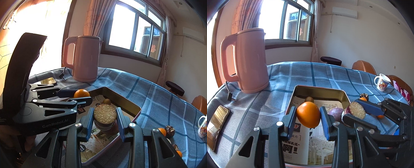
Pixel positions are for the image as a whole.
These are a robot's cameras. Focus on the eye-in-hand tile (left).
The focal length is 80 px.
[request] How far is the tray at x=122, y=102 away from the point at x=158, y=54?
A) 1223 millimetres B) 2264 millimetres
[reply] B
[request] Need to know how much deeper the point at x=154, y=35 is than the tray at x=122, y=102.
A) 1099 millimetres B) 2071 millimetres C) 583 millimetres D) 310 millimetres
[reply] A
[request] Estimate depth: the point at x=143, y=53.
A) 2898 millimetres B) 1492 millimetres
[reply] B
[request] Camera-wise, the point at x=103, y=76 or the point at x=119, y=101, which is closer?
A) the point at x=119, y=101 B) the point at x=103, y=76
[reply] A
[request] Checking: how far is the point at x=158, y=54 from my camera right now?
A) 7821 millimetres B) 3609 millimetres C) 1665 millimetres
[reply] C
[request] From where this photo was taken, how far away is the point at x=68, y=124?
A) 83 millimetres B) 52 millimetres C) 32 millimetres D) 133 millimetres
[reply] A
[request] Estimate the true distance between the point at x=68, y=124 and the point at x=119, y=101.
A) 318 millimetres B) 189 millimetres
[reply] B
